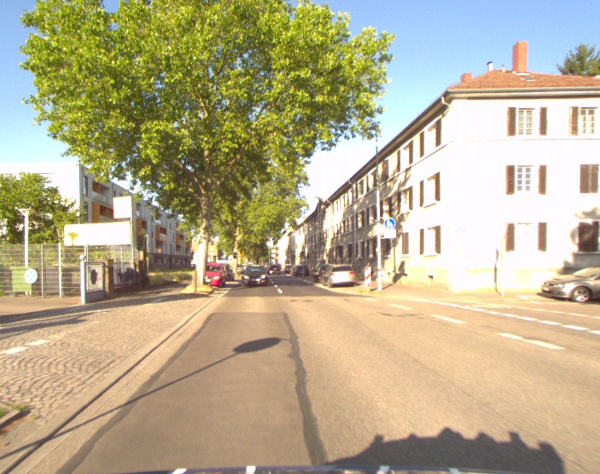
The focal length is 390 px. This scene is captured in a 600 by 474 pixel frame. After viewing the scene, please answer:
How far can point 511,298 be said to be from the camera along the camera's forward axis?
17986 millimetres

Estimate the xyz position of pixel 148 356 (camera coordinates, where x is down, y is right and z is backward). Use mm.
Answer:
(2142, -2732, -6638)

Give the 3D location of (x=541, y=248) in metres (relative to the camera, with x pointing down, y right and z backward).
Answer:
(0.69, 11.64, -21.08)

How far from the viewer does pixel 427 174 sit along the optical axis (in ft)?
78.3

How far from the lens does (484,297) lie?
18331mm

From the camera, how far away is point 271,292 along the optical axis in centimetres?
2128

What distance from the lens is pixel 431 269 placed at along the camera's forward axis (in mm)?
22881

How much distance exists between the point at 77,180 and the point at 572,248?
43.8m

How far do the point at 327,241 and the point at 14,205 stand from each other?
4180 centimetres

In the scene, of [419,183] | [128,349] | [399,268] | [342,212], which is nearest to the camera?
[128,349]

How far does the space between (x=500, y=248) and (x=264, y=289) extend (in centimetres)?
1222

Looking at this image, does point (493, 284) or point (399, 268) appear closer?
point (493, 284)

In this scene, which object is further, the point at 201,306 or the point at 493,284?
the point at 493,284

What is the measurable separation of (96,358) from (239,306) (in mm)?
8354

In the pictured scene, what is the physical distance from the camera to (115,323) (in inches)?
391

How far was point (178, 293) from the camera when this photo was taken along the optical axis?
1839 centimetres

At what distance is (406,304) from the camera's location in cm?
1557

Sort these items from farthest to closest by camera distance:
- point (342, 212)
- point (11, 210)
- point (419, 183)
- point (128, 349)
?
point (342, 212) → point (419, 183) → point (11, 210) → point (128, 349)

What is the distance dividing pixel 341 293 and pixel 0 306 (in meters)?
15.6

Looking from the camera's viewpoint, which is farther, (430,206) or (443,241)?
(430,206)

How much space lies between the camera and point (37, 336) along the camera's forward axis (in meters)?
7.68

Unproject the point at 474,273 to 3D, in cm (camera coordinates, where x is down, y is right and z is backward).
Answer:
(189, 838, -2060)

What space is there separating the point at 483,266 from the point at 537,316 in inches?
334
